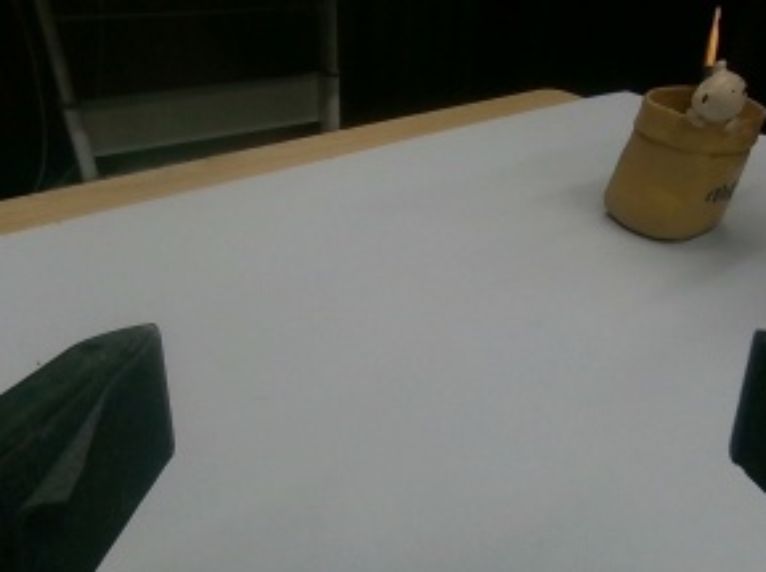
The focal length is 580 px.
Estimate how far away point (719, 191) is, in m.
0.353
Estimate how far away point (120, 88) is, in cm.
149.7
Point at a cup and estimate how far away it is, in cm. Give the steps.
Pixel: (679, 165)
Edges: (641, 104), (750, 152)
Span in pixels = sqrt((750 - 641)^2 + (152 - 104)^2) = 119 px
Actual span: about 7.2 cm
Distance from the camera = focal length * actual span / span in pixels = 580 * 7.2 / 119 = 35.1 cm
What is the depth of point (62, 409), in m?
0.062
